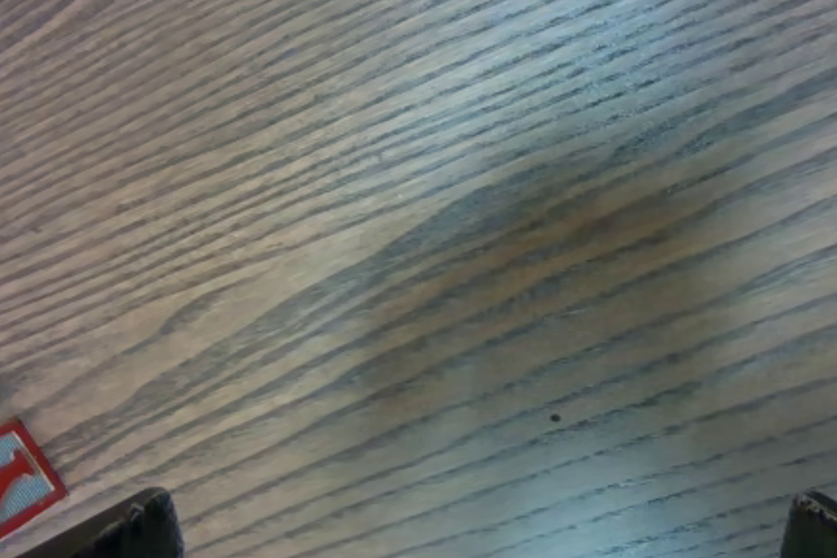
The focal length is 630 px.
Robot self-check: advance 10cm in gripper direction; still short of the red-bordered block near x=2, y=483?
No.

how much do we shift the wrist sideways to center the fingers on the red-bordered block near x=2, y=483
Report lengths in cm. Count right as positive.
-14.1

